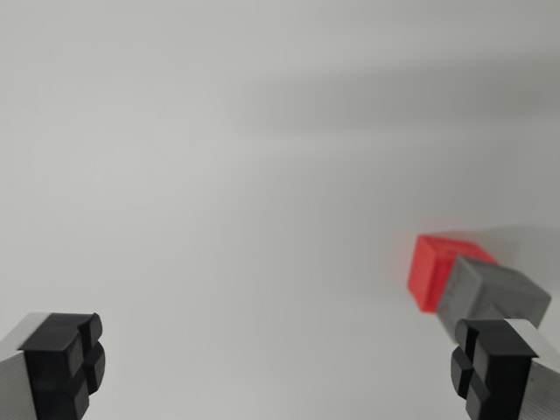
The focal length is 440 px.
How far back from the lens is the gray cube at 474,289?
approx. 32.3 cm
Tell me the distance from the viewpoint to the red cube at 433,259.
approx. 37.1 cm
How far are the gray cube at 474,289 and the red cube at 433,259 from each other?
approx. 5.3 cm
